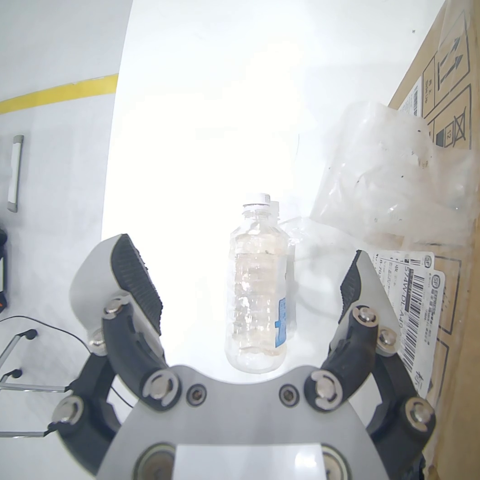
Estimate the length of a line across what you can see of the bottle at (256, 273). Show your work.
True span ≈ 18.5 cm
Edges: (255, 372), (257, 193)
Span in the image = sqrt((257 - 255)^2 + (372 - 193)^2) = 179 px
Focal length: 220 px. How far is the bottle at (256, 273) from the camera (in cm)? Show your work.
Depth = focal length * true span / span in the image = 220 * 18.5 / 179 = 22.7 cm
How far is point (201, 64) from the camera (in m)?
0.278
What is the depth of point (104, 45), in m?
1.044
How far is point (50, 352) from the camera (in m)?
1.183
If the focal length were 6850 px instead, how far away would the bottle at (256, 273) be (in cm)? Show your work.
Depth = focal length * true span / span in the image = 6850 * 18.5 / 179 = 708.0 cm
